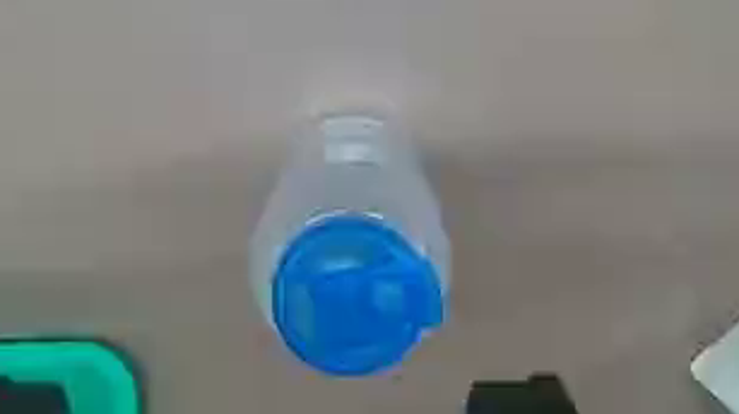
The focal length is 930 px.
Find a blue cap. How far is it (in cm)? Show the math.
Location: (355, 294)
Opposite edges: (294, 240), (406, 352)
Span in the image = sqrt((406 - 294)**2 + (352 - 240)**2) = 158 px
True span ~ 6.2 cm
Depth = focal length * true span / span in the image = 930 * 6.2 / 158 = 36.5 cm
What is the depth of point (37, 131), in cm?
60.8
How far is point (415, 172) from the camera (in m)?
0.49
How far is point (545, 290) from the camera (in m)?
0.61
